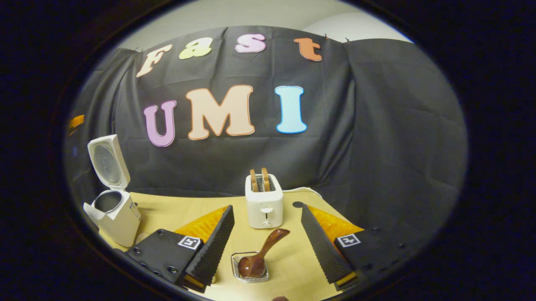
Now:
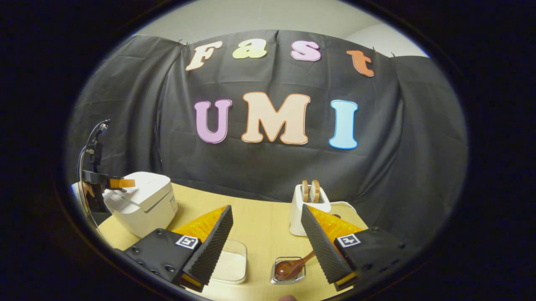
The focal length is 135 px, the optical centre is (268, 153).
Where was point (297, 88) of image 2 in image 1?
[240, 80]
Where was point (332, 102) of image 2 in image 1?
[276, 88]
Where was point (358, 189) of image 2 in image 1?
[318, 172]
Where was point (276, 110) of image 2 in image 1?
[219, 104]
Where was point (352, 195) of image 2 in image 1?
[313, 179]
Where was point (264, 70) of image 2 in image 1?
[207, 67]
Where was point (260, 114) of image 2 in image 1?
[203, 110]
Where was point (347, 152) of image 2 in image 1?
[297, 136]
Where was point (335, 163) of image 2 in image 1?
[287, 149]
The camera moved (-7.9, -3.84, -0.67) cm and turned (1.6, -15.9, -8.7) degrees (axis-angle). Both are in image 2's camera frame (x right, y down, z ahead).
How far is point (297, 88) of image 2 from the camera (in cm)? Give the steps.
In image 1: (240, 80)
Lens distortion: too large to triangulate
Estimated depth ≈ 68.2 cm
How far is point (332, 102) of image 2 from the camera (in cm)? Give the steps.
In image 1: (276, 88)
Lens distortion: too large to triangulate
Estimated depth ≈ 66.4 cm
